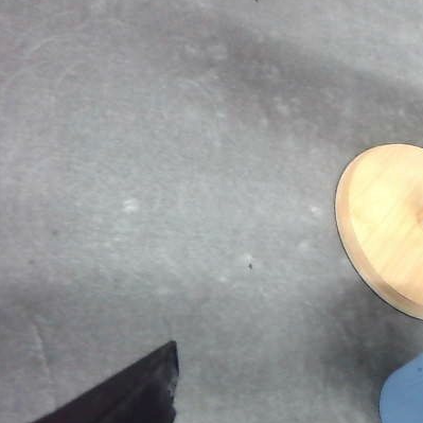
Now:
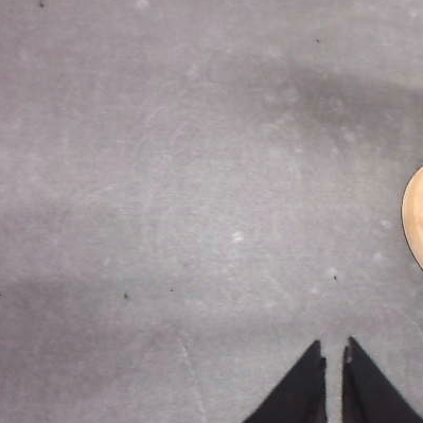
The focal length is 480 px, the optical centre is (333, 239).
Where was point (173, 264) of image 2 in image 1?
[37, 230]
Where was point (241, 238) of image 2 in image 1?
[135, 207]
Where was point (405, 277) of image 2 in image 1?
[332, 272]
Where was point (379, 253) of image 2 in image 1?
[305, 243]
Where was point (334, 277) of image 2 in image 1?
[249, 265]
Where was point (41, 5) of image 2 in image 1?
out of view
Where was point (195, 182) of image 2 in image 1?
[82, 133]
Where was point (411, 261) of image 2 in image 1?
[341, 255]
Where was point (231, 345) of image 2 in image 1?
[105, 338]
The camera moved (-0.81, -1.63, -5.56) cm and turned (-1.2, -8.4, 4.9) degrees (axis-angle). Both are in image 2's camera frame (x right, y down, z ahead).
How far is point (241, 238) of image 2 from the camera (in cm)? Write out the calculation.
Same point in image 1: (135, 207)
Lens distortion: small
Without the rotation = (135, 207) rotated by (1.2, 8.4, -4.9) degrees = (211, 212)
Parallax in x = 211 − 241 = -30 px
Pixels from centre = 211 − 333 = -122 px
Depth = (focal length × move right − pixels from centre × move ahead) / parallax = (480 × (-0.81) − (-122) × (-5.56)) / (-30) = (-388.8 − 678.32) / (-30) = -1067.12 / (-30) = 35.6 cm
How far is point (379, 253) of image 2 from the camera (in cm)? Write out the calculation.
Same point in image 1: (305, 243)
Lens distortion: small
Without the rotation = (305, 243) rotated by (1.2, 8.4, -4.9) degrees = (375, 232)
Parallax in y = 232 − 253 = -21 px
Pixels from centre = 232 − 239 = -7 px
Depth = (focal length × move down − pixels from centre × move ahead) / parallax = (480 × (-1.63) − (-7) × (-5.56)) / (-21) = (-782.4 − 38.92) / (-21) = -821.32 / (-21) = 39.1 cm
